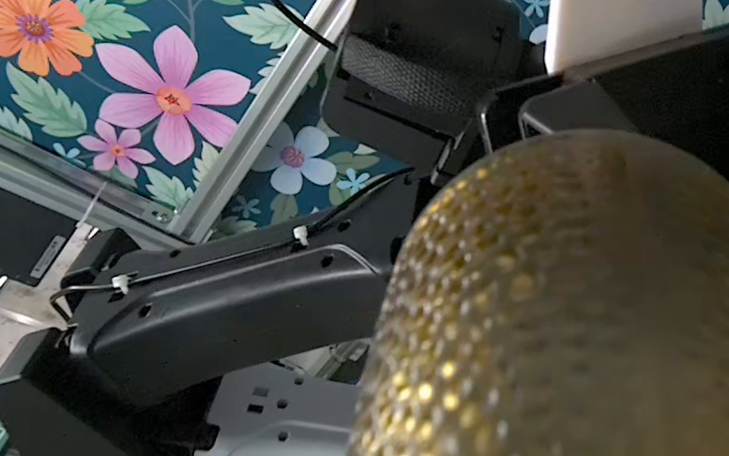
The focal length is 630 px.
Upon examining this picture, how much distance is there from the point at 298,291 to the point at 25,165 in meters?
0.543

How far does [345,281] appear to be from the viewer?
1.018 feet

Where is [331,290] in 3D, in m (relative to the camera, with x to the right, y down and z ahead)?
(-0.010, 0.026, 0.314)

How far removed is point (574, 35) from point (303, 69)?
18.93 inches

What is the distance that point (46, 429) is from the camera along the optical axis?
384 millimetres

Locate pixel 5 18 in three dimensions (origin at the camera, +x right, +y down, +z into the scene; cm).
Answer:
(-30.3, -18.2, 69.0)

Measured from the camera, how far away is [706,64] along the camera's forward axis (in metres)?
0.140

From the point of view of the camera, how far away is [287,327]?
336 millimetres

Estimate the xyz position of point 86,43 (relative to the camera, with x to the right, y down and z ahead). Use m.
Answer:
(-0.241, -0.165, 0.690)

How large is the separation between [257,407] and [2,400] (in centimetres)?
11.9

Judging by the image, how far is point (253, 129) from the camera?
671 mm

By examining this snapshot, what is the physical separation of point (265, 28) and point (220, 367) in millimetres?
365

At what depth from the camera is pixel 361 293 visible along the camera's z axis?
1.019 ft

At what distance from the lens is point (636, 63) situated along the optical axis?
0.145 meters

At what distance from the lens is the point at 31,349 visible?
0.372m

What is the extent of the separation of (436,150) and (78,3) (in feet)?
1.718

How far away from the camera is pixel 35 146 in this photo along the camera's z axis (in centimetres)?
77.8

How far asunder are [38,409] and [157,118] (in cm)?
40.1
